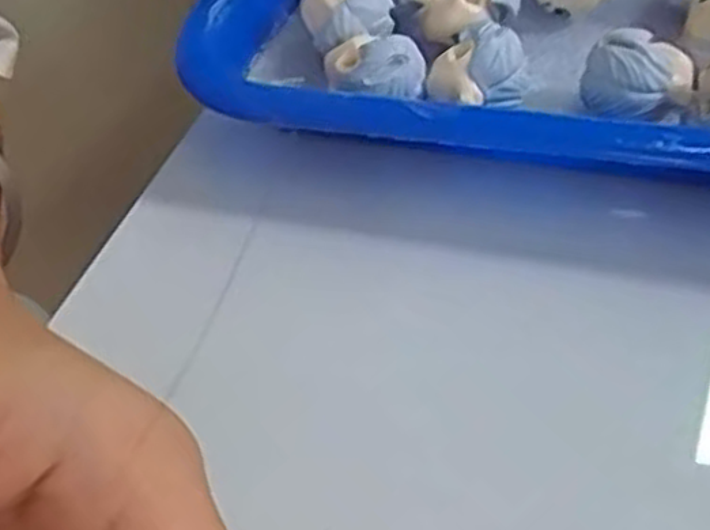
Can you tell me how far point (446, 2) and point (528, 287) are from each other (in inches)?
3.30

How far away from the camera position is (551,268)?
23.3 centimetres

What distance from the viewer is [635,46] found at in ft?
0.762

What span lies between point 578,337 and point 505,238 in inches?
1.43

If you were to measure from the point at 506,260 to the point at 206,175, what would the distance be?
0.081m

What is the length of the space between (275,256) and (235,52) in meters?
0.057

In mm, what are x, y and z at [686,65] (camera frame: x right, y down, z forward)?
(85, -51, 240)

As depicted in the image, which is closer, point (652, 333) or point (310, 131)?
point (652, 333)

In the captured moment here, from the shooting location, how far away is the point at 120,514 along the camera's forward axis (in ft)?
0.437

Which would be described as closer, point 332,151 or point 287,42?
point 332,151

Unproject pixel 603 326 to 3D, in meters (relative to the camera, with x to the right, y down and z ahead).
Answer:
(0.058, 0.014, 0.217)

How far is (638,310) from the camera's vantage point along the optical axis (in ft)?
0.713

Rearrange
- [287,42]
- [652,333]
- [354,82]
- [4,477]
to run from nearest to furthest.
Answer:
[4,477] → [652,333] → [354,82] → [287,42]

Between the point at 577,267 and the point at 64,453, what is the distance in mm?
140

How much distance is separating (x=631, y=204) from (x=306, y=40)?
101mm

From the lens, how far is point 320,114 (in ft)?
0.787

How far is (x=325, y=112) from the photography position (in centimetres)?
24.0

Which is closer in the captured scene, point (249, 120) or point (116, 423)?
point (116, 423)

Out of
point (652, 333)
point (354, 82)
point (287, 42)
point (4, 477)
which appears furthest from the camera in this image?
point (287, 42)

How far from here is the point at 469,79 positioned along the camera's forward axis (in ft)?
0.776

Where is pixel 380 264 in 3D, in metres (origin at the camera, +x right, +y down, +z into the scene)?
(0.007, 0.000, 0.243)

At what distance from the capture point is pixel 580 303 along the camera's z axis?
22.4 cm

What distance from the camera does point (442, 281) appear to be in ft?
0.774
